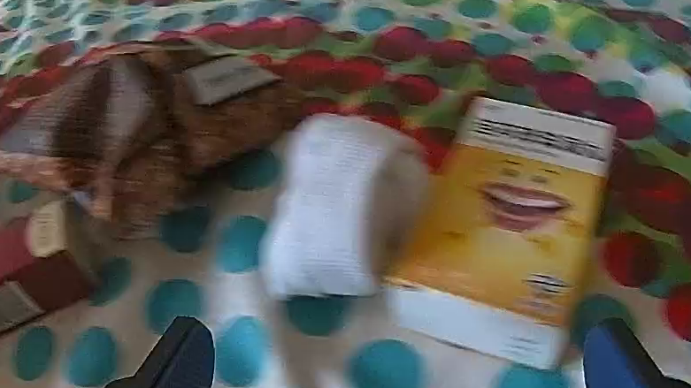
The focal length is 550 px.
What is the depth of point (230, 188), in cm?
21.1
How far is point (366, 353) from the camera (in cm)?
16.5
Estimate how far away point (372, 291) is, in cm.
15.6
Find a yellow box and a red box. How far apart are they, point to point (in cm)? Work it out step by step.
Yellow box: pixel (490, 270), depth ≈ 14.8 cm
Red box: pixel (34, 266), depth ≈ 16.5 cm
Gap in the image plane ≈ 15.9 cm
Depth gap = 16.5 - 14.8 = 1.7 cm
Total distance = sqrt(gap in the image plane^2 + depth gap^2) = sqrt(15.9^2 + 1.7^2) = 16.0 cm
